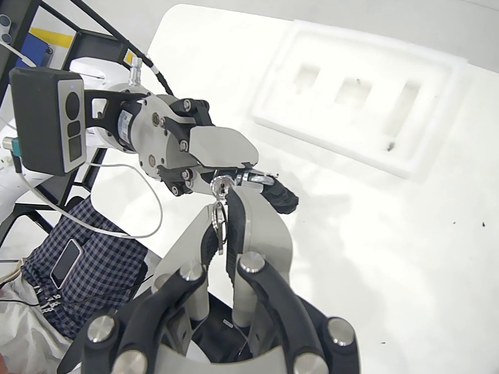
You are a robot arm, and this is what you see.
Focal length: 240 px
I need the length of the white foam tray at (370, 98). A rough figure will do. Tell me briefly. I'd guess 321 mm.
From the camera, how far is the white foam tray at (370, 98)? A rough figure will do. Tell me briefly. 406 mm, roughly.
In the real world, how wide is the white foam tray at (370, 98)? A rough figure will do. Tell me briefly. The white foam tray at (370, 98): about 216 mm.
